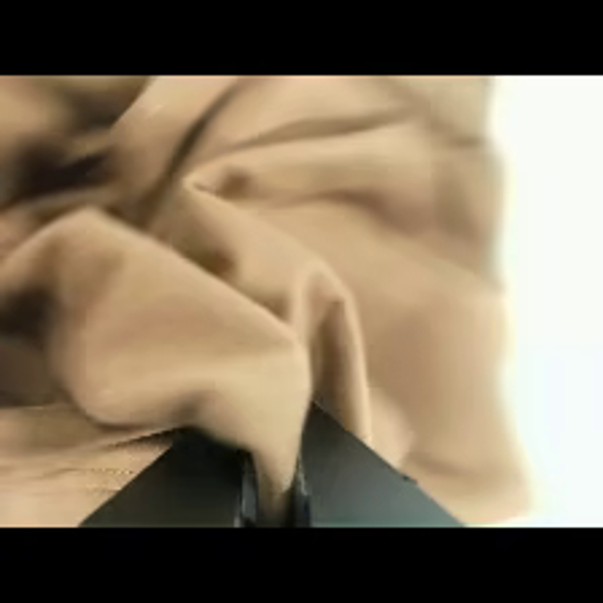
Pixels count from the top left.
**What's the camera's distance to pixel (580, 125), in meters? Number only.**
0.286

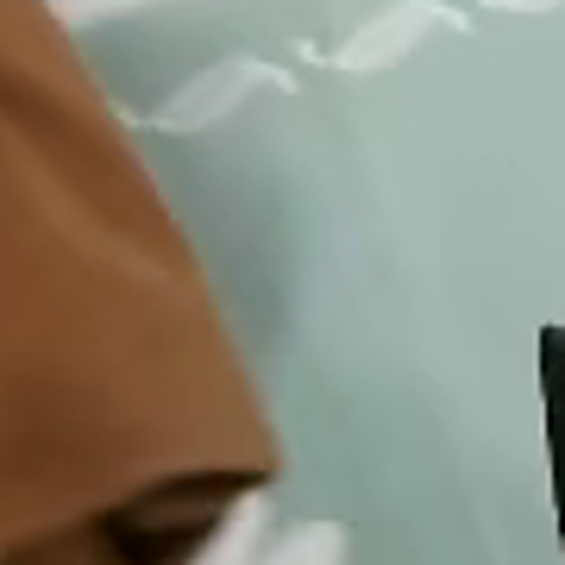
**What's the camera's distance to pixel (505, 91), in meters? Number only.**
0.275

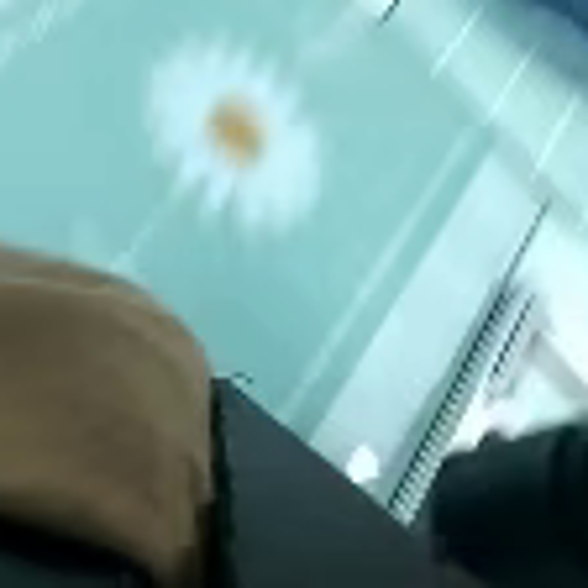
**What's the camera's distance to pixel (228, 359), in meters? Number only.**
0.594

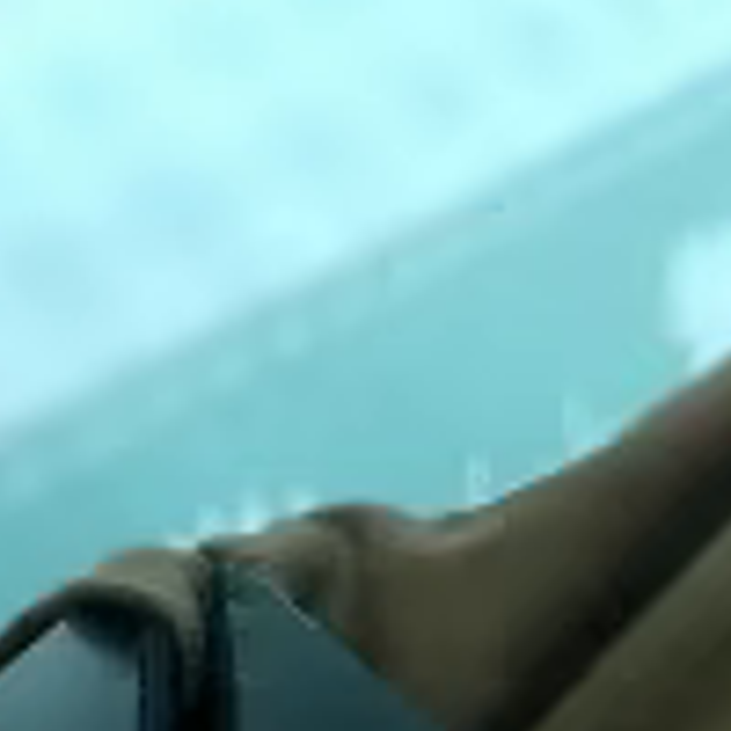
**What's the camera's distance to pixel (500, 427), in meters? Number only.**
0.725

